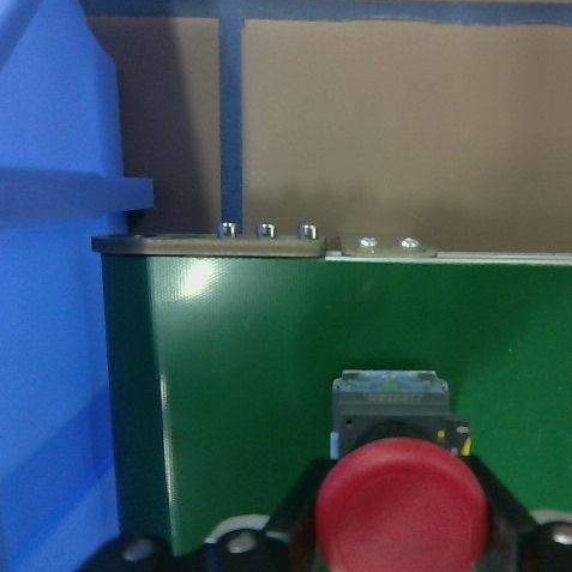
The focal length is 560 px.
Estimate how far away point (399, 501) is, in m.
0.119
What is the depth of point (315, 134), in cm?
25.1
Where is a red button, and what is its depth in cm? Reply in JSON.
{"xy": [399, 505], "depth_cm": 11.9}
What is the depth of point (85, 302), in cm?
19.1
